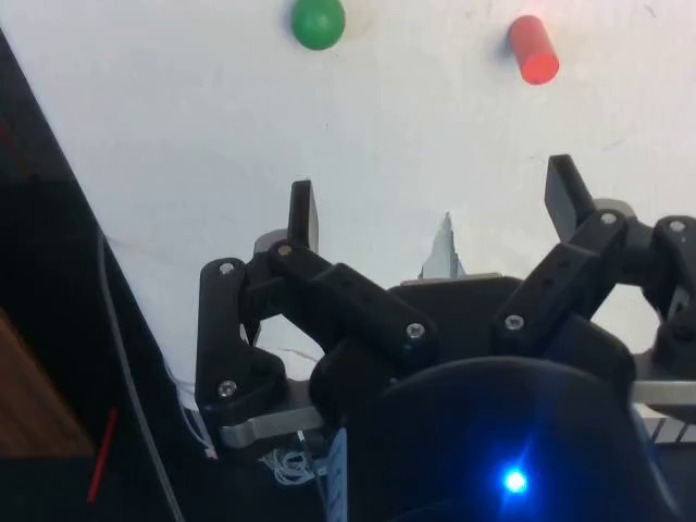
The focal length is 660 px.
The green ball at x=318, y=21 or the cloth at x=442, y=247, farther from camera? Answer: The cloth.
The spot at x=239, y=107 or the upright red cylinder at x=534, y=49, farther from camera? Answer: The spot at x=239, y=107.
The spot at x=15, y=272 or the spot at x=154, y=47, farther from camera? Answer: The spot at x=15, y=272.
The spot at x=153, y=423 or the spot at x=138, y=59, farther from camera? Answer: The spot at x=153, y=423.
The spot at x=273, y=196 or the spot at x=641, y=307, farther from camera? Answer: The spot at x=641, y=307.
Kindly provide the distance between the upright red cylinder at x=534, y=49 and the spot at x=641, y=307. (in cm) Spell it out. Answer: Forty-two centimetres.
